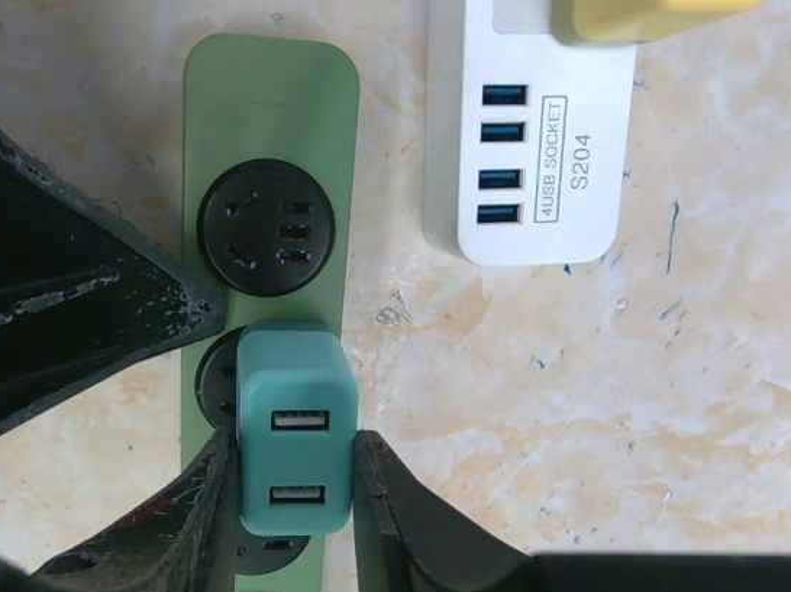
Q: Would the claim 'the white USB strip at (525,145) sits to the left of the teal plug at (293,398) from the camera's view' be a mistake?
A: yes
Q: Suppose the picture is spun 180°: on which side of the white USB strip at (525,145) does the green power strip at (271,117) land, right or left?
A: right
